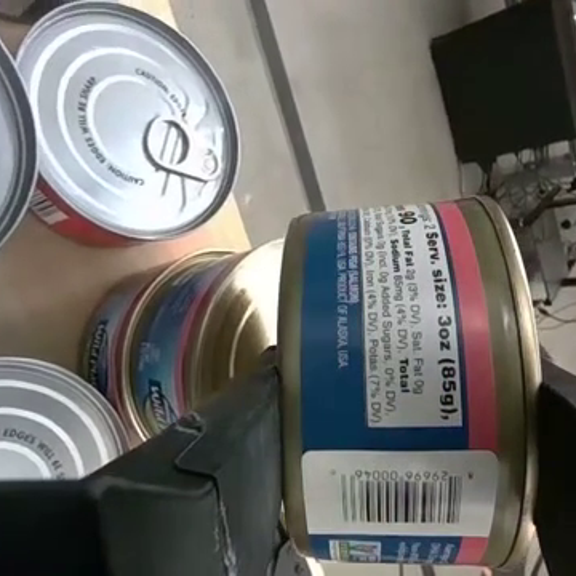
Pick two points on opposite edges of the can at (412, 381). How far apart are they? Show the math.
Actual size: about 4.3 cm
Opposite edges: (284, 381), (540, 381)
Size in pixels = 540 - 284 = 256 px
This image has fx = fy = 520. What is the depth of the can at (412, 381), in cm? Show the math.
Distance = focal length * actual size / size in pixels = 520 * 4.3 / 256 = 8.7 cm
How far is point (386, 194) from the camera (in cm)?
197.6
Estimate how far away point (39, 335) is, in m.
0.189
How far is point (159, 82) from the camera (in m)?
0.198
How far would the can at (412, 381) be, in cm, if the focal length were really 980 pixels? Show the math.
Distance = focal length * actual size / size in pixels = 980 * 4.3 / 256 = 16.5 cm
